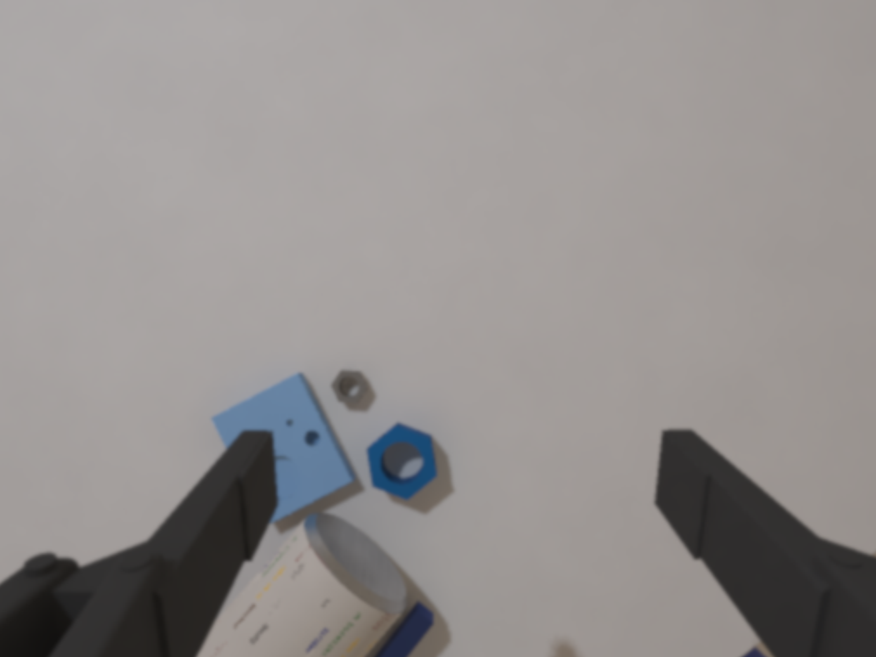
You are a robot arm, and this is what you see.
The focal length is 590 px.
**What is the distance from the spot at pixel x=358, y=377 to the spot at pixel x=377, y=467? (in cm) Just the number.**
5.5

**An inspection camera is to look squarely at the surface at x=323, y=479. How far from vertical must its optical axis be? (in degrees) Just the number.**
0

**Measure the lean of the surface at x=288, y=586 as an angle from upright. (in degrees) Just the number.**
55

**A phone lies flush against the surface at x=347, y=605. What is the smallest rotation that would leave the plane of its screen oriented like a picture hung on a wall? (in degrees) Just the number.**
79

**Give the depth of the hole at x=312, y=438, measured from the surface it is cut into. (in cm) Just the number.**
0.8

